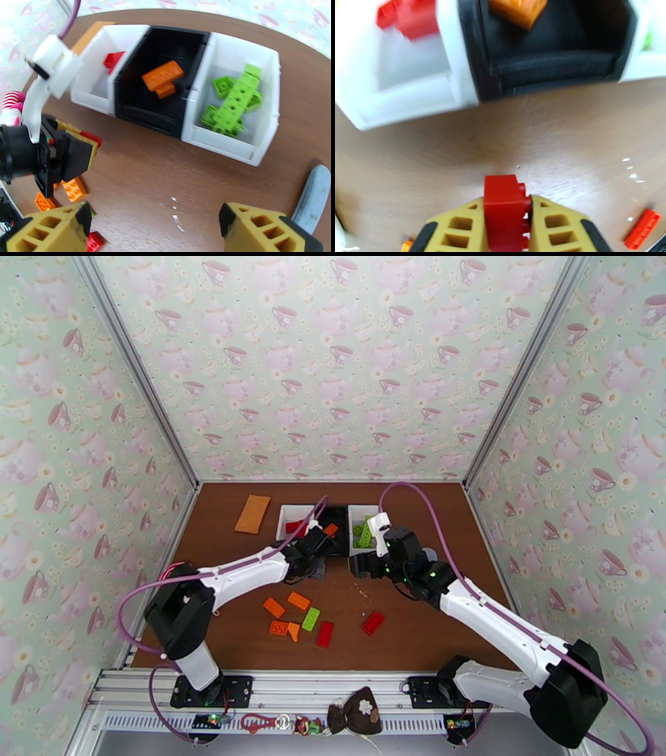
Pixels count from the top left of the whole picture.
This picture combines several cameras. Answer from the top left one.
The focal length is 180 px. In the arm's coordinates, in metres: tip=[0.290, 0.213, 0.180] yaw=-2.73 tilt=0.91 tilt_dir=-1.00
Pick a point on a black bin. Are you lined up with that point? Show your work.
Black bin: pixel (141, 111)
Spot straight below the gripper: (184, 205)
Offset right in the picture ≈ -0.056 m
Offset up in the picture ≈ 0.138 m
Picture right, in the arm's axes = (cos(yaw), sin(yaw)) = (cos(-2.73), sin(-2.73)) = (-0.916, -0.400)
Picture up, in the arm's axes = (-sin(yaw), cos(yaw)) = (0.400, -0.916)
Move = offset right * picture right + offset up * picture up = -0.056 * (-0.916, -0.400) + 0.138 * (0.400, -0.916) = (0.106, -0.104) m
Goal = tip + move = (0.290, 0.213) + (0.106, -0.104) = (0.396, 0.109) m
Length of the move = sqrt(0.106^2 + (-0.104)^2) = 0.148 m
Lined up (within 0.02 m)? 0.148 >= 0.02, so no
